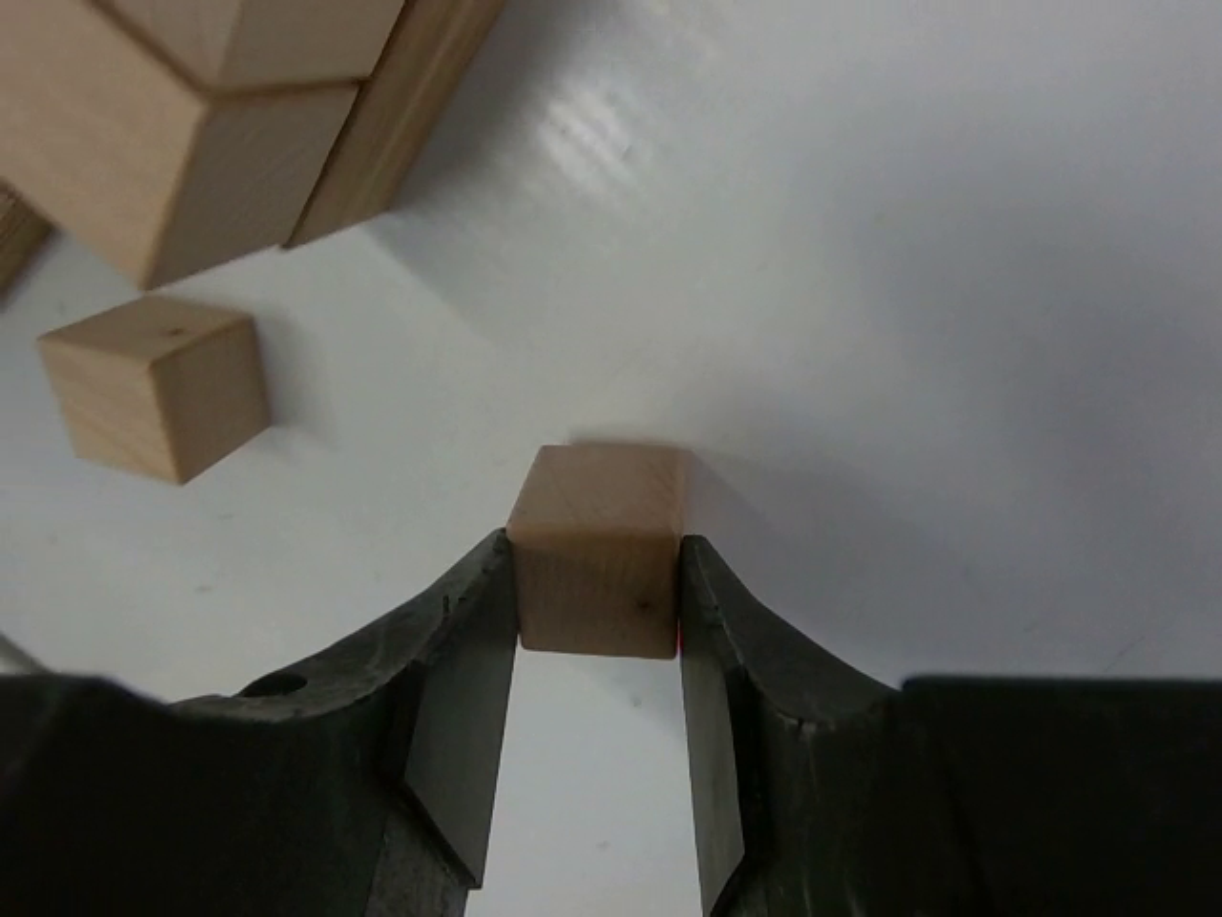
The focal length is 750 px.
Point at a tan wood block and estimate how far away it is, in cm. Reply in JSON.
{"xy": [172, 180], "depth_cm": 8.7}
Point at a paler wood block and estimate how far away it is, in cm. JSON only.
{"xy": [440, 37], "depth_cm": 11.2}
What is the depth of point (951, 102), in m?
0.11
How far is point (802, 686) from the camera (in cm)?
7.4
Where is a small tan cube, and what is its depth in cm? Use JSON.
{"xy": [155, 377], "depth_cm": 14.9}
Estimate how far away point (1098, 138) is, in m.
0.11
